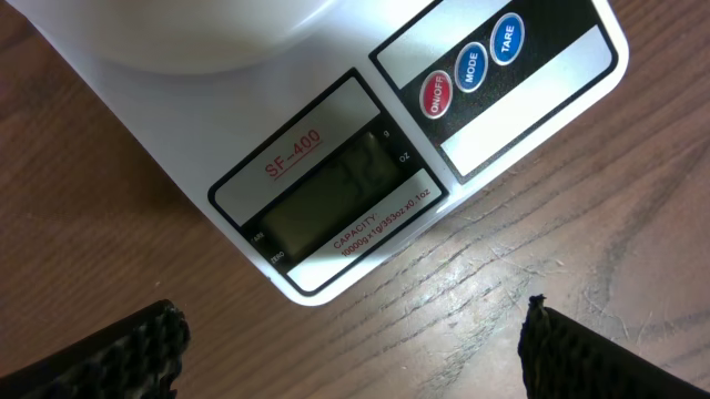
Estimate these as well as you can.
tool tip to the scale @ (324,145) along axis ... 0.05m.
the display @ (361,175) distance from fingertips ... 0.05m.
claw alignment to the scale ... Left 0.01m / up 0.03m.
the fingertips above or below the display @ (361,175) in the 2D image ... Below.
